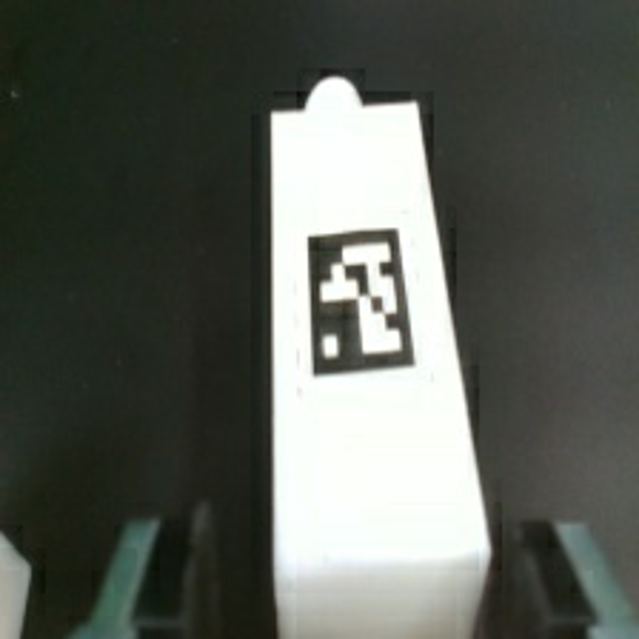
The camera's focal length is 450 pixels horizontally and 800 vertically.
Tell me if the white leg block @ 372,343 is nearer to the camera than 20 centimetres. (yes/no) yes
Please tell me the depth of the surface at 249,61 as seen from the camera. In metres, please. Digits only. 0.167
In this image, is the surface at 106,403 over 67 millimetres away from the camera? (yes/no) yes
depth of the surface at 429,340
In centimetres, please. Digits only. 8.6
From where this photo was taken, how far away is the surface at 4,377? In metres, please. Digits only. 0.121
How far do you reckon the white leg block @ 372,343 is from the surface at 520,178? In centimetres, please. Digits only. 8.8
